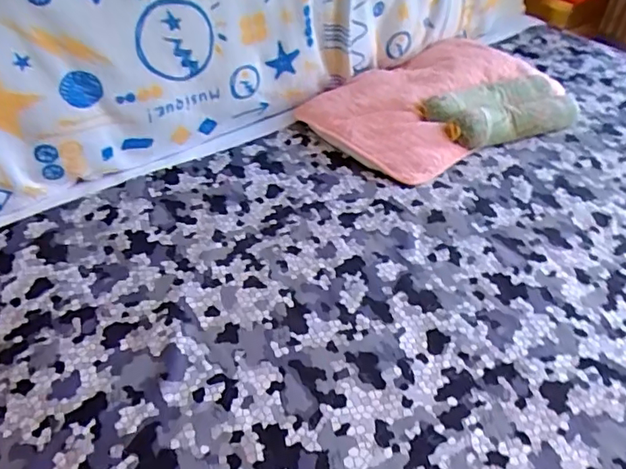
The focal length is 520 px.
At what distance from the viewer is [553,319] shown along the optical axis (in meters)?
0.86

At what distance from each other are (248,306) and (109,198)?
415 millimetres

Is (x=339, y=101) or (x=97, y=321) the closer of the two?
(x=97, y=321)

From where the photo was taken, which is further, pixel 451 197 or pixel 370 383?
pixel 451 197

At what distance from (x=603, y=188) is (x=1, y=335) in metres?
1.21

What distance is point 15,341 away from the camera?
82.0 cm

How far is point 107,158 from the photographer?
110.2cm

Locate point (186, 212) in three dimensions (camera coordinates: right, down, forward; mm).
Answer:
(-256, -45, 1056)

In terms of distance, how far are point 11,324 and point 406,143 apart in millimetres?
865

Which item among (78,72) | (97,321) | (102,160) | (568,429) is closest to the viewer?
(568,429)

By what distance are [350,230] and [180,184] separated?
1.254 feet

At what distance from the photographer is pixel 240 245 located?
3.268ft

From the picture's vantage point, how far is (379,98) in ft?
4.18

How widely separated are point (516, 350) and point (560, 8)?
169.4 centimetres

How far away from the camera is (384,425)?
2.366 feet

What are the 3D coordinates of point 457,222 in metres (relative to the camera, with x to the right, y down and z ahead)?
(0.290, -0.023, 1.043)

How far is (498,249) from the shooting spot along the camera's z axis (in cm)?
98.2

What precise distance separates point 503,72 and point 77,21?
3.475 feet

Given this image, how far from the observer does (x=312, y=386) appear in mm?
762

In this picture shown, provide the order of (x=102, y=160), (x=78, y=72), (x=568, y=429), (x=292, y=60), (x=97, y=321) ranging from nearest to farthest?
1. (x=568, y=429)
2. (x=97, y=321)
3. (x=78, y=72)
4. (x=102, y=160)
5. (x=292, y=60)

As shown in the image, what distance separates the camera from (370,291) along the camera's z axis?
914mm

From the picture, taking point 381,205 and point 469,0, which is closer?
point 381,205

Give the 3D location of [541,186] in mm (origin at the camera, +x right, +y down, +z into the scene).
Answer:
(500, -104, 1135)
